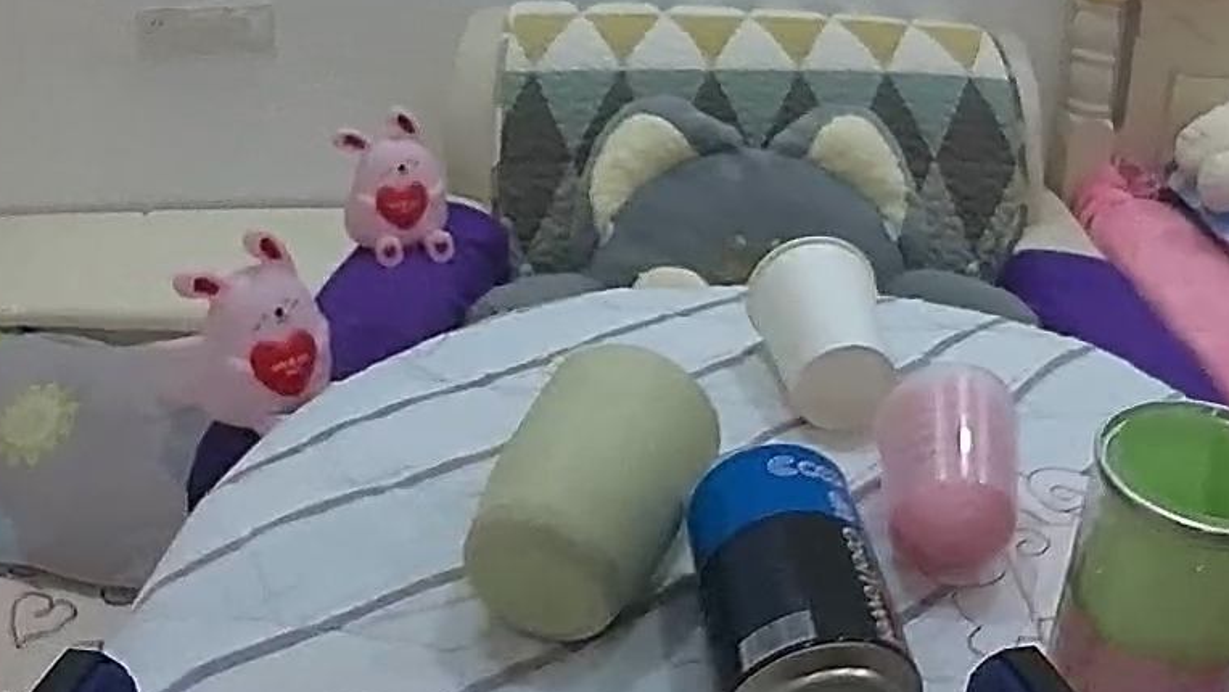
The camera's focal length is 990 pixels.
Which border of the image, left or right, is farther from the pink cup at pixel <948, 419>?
Left.
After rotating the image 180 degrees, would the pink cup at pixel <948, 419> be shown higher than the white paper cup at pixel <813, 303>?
Yes.
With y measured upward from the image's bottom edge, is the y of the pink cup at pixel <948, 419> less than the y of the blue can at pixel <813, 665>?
No.
